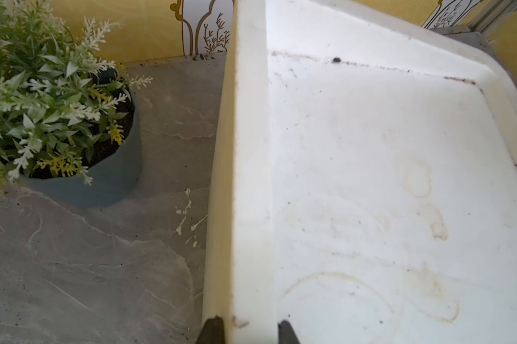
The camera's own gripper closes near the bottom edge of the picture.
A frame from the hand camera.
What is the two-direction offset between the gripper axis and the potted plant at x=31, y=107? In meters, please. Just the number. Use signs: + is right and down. [-0.151, -0.042]
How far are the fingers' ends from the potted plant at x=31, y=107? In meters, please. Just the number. 0.207
